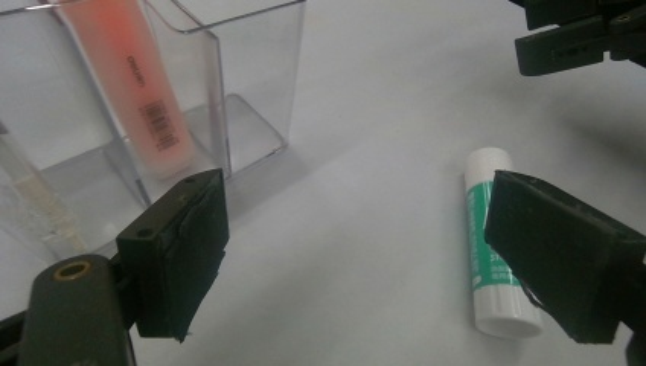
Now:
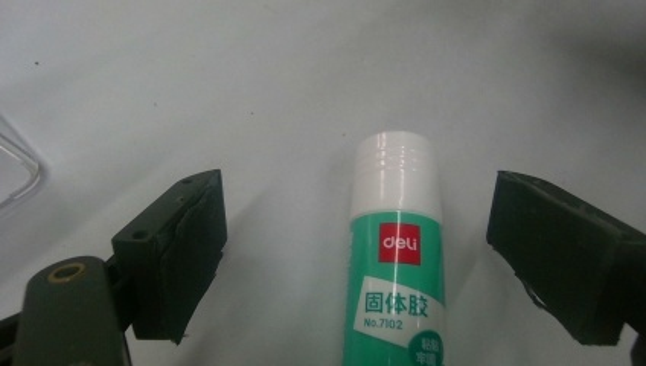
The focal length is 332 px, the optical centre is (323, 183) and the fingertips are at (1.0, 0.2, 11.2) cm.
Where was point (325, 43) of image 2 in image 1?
[431, 100]
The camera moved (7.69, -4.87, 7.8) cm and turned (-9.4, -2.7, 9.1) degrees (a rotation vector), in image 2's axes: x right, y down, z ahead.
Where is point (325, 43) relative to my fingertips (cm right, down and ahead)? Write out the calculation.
In image 1: (431, 100)
Lens distortion: small
Without the rotation = (431, 100) rotated by (9.4, 2.7, -9.1) degrees = (436, 18)
Parallax in x = 436 − 325 = 111 px
Pixels from centre = 436 − 323 = 113 px
Depth = (focal length × move right − pixels from centre × move ahead) ÷ parallax = (332 × 7.69 − 113 × 7.8) ÷ 111 = (2553.08 − 881.4) ÷ 111 = 1671.68 ÷ 111 = 15.1 cm
Right of the camera = (x − centre x) × depth ÷ focal length = (325 − 323) × 15.1 ÷ 332 = 0.1 cm
Down from the camera = (y − centre y) × depth ÷ focal length = (43 − 183) × 15.1 ÷ 332 = -6.4 cm
From the fingertips = (right, down, depth) − fingertips = (0.1, -6.4, 15.1) − (1.0, 0.2, 11.2) = (-0.9, -6.6, 3.9) cm
Between the fingers? no
